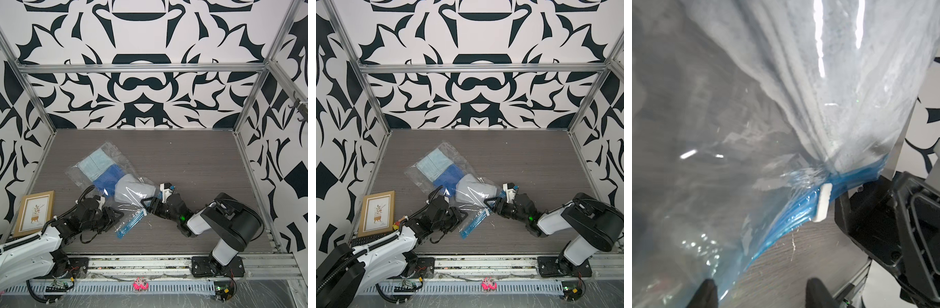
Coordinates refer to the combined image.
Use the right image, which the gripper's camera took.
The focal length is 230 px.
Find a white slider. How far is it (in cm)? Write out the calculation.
Position in the image: (822, 202)
Edges: (818, 221), (828, 183)
Size in pixels = sqrt((828 - 818)^2 + (221 - 183)^2) = 39 px
Physical size: about 3.0 cm
Depth = focal length * physical size / size in pixels = 230 * 3.0 / 39 = 17.7 cm
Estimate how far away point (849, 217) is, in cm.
21.9
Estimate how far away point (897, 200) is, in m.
0.146
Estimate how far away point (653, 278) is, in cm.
10.5
